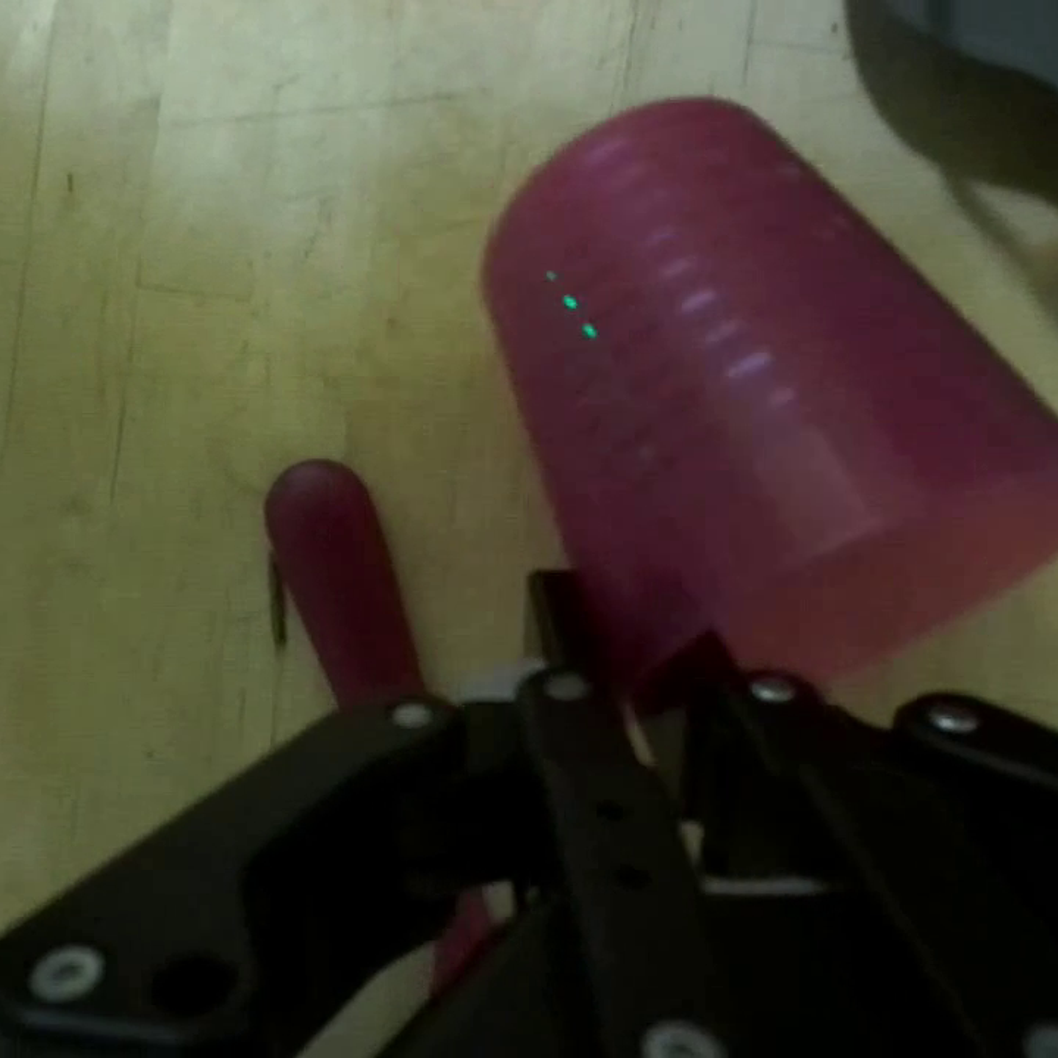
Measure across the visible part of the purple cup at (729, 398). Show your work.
True size ≈ 6.1 cm
Edges: (549, 499), (930, 286)
Apparent size = √((930 − 549)² + (499 − 286)²) = 436 px
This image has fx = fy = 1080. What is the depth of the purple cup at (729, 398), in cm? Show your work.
Distance from the camera = focal length × true size / apparent size = 1080 × 6.1 / 436 = 15.1 cm
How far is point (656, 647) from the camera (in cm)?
14.6
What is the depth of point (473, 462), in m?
0.220
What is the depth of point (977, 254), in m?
0.217
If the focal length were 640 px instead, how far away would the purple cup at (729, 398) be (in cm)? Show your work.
Distance from the camera = focal length × true size / apparent size = 640 × 6.1 / 436 = 9.0 cm
